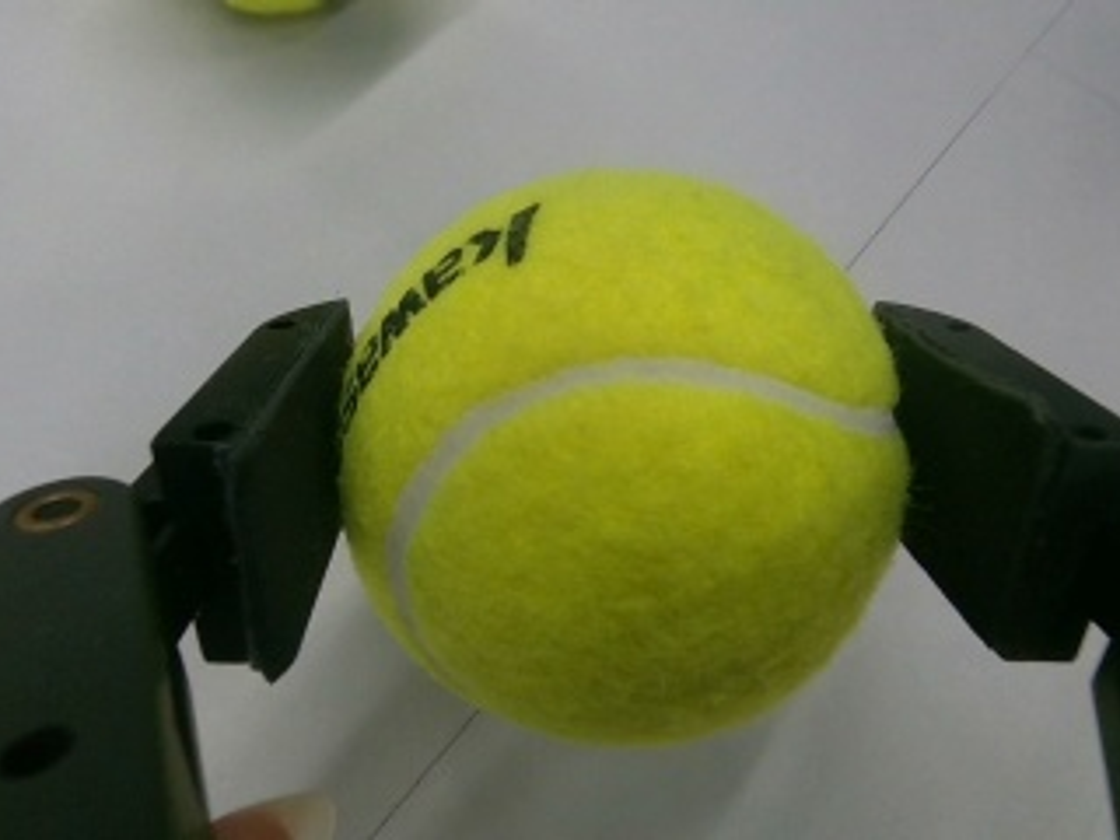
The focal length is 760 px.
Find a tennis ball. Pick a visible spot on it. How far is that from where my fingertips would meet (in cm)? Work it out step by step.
Where the fingertips would meet: pixel (593, 387), depth ~ 10.8 cm
Tennis ball: pixel (624, 481), depth ~ 7.3 cm
Forward = object depth - fingertip depth = 7.3 - 10.8 = -3.5 cm
Right of the fingertips ~ 0.2 cm
Down from the fingertips ~ 1.0 cm
Straight-line distance = sqrt(forward**2 + right**2 + down**2) = sqrt((-3.5)**2 + 0.2**2 + 1.0**2) = 3.6 cm
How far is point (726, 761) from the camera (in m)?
0.128
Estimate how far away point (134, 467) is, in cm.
13.6
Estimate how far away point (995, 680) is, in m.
0.138
